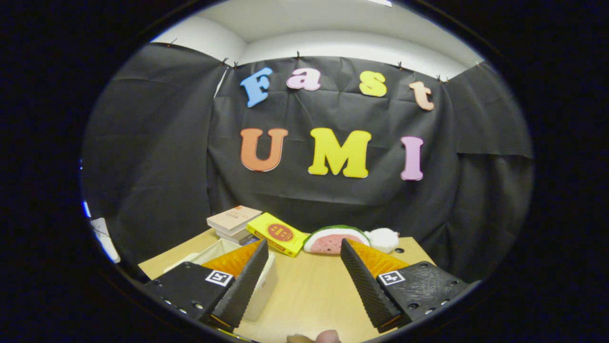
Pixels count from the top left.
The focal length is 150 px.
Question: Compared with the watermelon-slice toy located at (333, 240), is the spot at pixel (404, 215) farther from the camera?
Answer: Yes.

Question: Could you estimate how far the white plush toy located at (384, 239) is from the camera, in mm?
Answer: 572

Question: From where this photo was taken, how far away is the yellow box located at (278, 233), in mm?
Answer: 641

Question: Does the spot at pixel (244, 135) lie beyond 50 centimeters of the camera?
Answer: Yes.

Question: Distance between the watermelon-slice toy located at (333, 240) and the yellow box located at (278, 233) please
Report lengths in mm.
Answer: 247

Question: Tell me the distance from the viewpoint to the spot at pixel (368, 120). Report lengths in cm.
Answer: 82.9

